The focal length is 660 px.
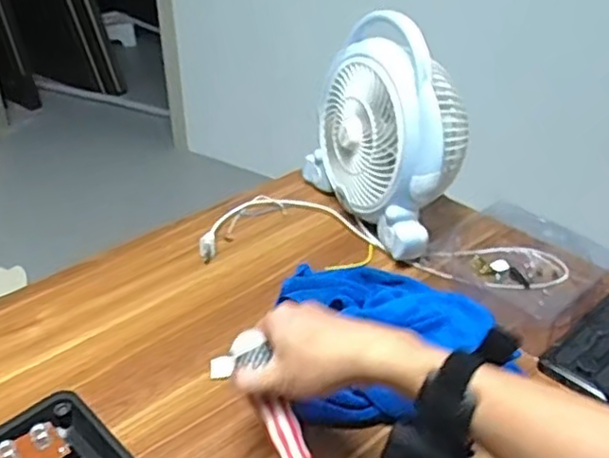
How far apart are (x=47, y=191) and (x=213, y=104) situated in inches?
28.35

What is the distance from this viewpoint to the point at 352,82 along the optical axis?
829mm

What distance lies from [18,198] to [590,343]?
2273mm

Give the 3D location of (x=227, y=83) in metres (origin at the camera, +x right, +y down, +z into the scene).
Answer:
(-0.293, -0.552, 2.508)

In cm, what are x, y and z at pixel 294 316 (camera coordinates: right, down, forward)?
(-0.8, 6.6, 50.0)

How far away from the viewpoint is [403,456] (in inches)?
17.40

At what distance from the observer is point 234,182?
2.55 meters

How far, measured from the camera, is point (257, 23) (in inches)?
87.56

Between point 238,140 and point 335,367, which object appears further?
point 238,140

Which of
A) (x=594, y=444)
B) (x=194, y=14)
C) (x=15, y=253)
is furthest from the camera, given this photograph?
(x=194, y=14)

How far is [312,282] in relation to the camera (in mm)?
723

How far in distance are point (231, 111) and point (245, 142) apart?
0.425 feet

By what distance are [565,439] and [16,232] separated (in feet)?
7.38

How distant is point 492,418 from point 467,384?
0.080 ft

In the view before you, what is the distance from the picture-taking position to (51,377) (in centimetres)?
63.4

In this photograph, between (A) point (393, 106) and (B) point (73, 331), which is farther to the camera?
(A) point (393, 106)

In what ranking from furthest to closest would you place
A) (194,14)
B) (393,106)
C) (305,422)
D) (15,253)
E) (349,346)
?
(194,14) → (15,253) → (393,106) → (305,422) → (349,346)

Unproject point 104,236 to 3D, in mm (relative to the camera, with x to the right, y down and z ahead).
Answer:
(-702, 25, 2319)

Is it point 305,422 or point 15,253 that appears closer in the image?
point 305,422

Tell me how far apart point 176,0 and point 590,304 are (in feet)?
7.30

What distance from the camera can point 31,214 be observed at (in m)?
2.39

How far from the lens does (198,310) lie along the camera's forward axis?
723 millimetres

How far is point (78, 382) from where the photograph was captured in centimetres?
62.6
